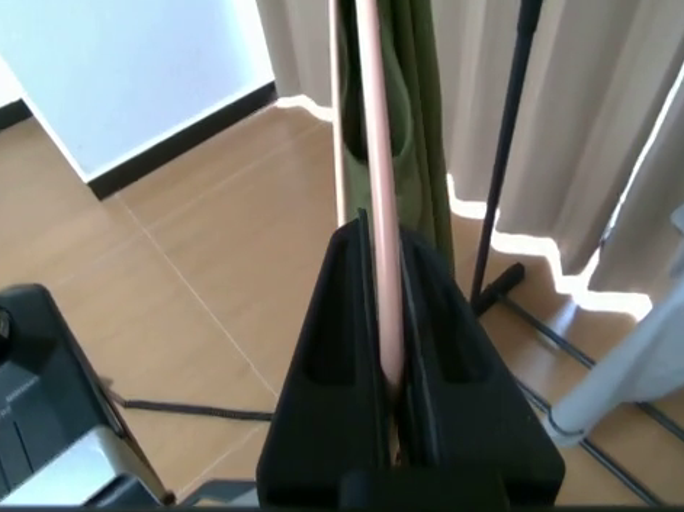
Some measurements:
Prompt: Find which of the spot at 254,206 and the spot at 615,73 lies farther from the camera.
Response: the spot at 254,206

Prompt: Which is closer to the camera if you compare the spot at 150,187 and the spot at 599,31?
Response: the spot at 599,31

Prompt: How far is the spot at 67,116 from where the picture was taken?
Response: 147cm

